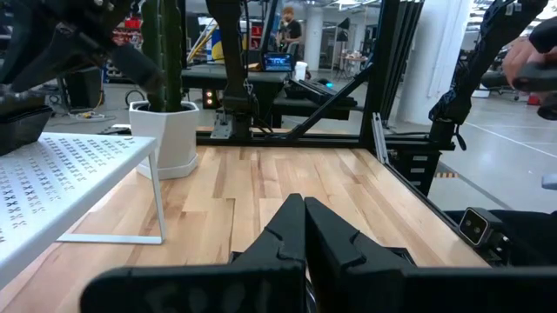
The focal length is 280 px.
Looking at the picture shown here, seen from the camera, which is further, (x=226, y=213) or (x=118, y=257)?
(x=226, y=213)

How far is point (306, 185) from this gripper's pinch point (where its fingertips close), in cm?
52.0

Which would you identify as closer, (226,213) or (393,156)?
(226,213)

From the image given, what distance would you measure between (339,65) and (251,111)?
3.473 m

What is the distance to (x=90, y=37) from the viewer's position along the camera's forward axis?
0.281 meters

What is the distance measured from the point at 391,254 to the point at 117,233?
483 millimetres

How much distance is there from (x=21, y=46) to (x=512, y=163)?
351.0 centimetres

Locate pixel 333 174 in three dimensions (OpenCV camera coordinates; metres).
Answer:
(0.128, 0.037, 0.687)

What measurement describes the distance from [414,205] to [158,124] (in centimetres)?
55.2

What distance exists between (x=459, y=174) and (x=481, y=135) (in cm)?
139.2

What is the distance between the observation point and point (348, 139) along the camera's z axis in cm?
87.8

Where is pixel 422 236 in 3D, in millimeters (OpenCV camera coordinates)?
(250, 137, 495)

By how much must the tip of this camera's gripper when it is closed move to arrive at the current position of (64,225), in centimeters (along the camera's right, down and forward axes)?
(-17.0, 3.0, 9.7)

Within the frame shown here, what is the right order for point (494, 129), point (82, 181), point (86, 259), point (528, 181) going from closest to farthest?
point (82, 181)
point (86, 259)
point (528, 181)
point (494, 129)

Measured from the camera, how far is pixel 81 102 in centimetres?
353.0

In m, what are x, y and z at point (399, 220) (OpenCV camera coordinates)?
(0.225, 0.117, 0.536)

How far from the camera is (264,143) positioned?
0.817 m

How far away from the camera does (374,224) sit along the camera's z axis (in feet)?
1.702

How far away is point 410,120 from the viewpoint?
383.7 cm

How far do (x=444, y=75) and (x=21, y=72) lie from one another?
4097mm

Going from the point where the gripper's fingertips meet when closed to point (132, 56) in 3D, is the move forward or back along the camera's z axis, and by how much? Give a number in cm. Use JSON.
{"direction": "forward", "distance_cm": 19.4}

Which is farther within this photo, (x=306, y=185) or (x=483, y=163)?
(x=483, y=163)

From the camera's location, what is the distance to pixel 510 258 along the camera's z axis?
44.9 centimetres

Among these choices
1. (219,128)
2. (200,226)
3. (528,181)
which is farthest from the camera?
(528,181)

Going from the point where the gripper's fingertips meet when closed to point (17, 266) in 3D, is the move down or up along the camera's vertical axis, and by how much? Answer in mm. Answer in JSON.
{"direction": "down", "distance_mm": 45}

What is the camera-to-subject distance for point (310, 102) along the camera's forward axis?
4.003ft

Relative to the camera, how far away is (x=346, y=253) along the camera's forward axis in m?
0.064
